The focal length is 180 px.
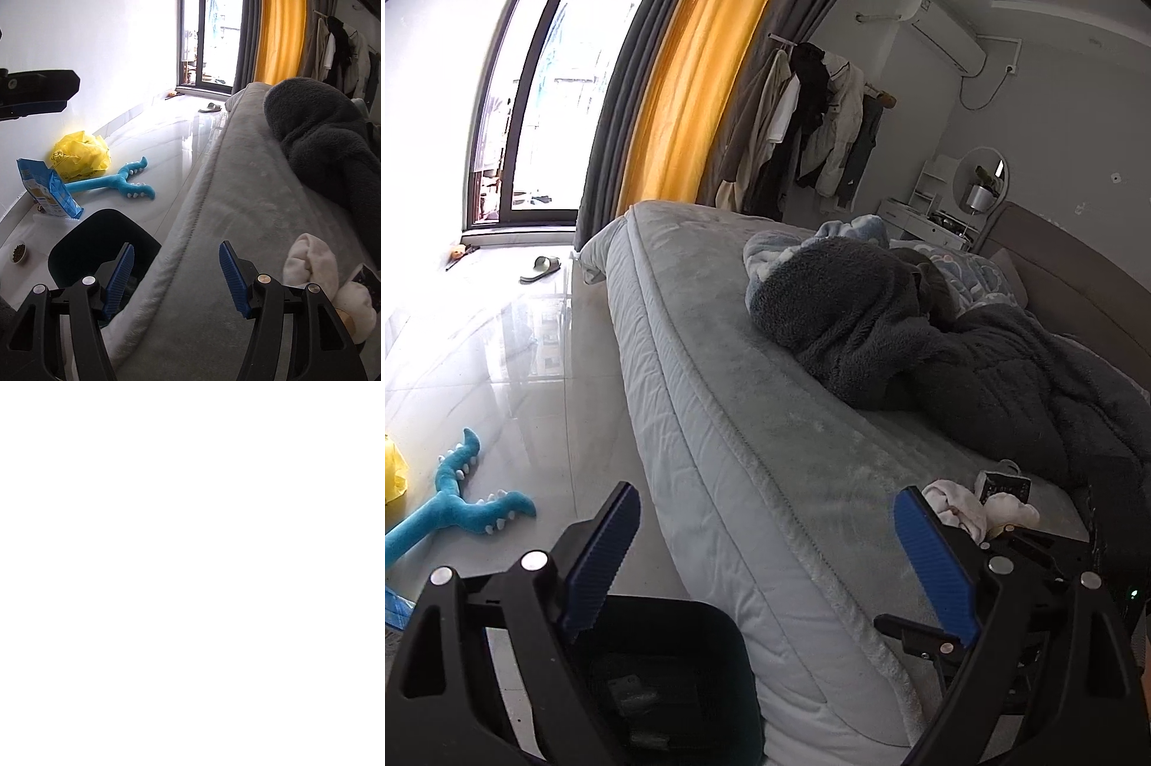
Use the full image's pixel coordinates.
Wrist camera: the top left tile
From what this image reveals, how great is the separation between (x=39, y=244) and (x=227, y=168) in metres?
0.803

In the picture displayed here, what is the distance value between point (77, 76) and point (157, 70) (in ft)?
6.052

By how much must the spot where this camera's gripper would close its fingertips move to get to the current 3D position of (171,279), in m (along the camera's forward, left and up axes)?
(0.020, 0.007, -0.039)

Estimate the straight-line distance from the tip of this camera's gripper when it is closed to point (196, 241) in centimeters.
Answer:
5.6

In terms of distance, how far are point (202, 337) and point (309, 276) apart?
10.2 centimetres

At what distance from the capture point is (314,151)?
0.220m

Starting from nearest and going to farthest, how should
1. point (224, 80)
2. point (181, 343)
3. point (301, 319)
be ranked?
1. point (301, 319)
2. point (181, 343)
3. point (224, 80)

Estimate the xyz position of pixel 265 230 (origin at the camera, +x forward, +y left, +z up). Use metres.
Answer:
(0.183, -0.083, -0.043)

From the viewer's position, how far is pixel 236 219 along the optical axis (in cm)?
19.6

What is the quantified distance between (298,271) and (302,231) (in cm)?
7.7

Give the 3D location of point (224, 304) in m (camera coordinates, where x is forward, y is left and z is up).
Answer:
(0.126, -0.030, -0.093)

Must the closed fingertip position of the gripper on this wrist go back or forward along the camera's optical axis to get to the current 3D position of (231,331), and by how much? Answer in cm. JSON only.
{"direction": "back", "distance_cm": 2.0}

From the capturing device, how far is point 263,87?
0.790 meters

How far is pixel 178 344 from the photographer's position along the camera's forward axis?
100 millimetres

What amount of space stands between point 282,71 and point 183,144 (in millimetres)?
1311

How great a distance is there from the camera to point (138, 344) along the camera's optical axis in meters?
0.099

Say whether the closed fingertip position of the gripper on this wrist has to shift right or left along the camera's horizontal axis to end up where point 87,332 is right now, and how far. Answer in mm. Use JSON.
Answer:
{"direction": "left", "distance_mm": 25}

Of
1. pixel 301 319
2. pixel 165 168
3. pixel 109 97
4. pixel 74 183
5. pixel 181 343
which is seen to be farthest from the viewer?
pixel 109 97

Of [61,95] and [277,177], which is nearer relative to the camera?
[61,95]

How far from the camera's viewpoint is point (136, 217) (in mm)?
714

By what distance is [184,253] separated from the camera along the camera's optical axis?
0.171 metres

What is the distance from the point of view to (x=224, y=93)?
186.8 cm

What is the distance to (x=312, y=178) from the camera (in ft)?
0.802

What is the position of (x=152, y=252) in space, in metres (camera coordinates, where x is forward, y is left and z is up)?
(0.332, 0.073, -0.121)

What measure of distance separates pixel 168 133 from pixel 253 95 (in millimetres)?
717

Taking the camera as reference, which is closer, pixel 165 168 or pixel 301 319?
pixel 301 319
